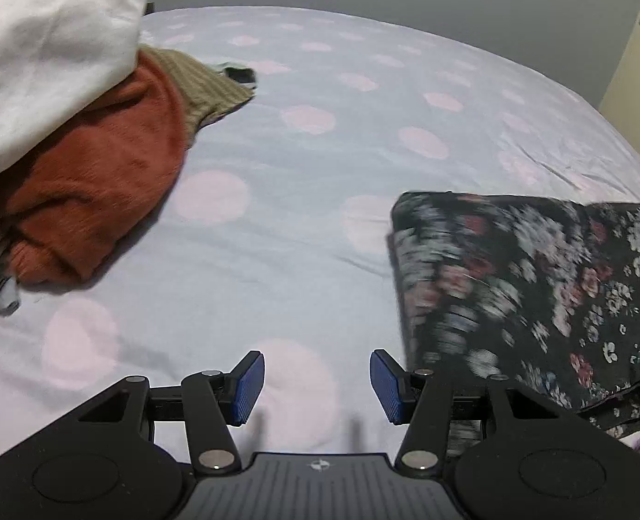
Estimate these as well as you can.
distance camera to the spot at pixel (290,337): 220 millimetres.
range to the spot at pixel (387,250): 278 millimetres.
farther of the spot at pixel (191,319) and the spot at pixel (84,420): The spot at pixel (191,319).
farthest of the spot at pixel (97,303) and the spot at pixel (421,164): The spot at pixel (421,164).
